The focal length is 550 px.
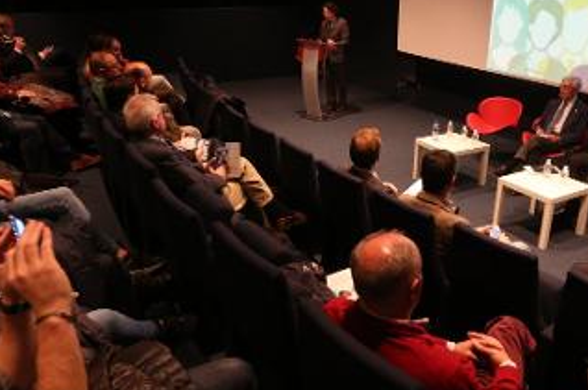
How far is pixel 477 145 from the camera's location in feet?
16.2

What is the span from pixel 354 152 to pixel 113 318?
160 centimetres

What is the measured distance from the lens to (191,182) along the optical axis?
3.05 m

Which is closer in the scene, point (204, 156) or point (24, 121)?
point (204, 156)

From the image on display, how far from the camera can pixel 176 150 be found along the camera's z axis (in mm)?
3499

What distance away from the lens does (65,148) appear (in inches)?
200

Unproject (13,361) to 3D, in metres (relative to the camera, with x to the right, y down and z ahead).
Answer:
(-0.68, 0.40, 1.42)

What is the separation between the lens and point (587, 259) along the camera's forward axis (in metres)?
3.87

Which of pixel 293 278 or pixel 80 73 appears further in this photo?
pixel 80 73

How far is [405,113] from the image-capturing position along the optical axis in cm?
761

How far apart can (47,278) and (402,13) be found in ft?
23.1

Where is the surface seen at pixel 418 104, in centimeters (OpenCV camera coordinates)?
(187, -135, 792)

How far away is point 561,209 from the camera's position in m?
4.41

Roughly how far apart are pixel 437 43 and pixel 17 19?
19.4 feet

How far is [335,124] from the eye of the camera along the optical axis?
23.6ft

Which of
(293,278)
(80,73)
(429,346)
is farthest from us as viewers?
(80,73)

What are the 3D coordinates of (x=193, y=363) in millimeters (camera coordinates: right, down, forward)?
(-436, 741, 2509)

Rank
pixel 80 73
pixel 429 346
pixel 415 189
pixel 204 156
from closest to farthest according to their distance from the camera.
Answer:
1. pixel 429 346
2. pixel 415 189
3. pixel 204 156
4. pixel 80 73

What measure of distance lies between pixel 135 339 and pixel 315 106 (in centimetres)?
547

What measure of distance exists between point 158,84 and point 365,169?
7.68 feet

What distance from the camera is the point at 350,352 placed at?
1.41m

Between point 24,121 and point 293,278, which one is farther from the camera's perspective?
point 24,121

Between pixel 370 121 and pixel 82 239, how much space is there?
5.04 m
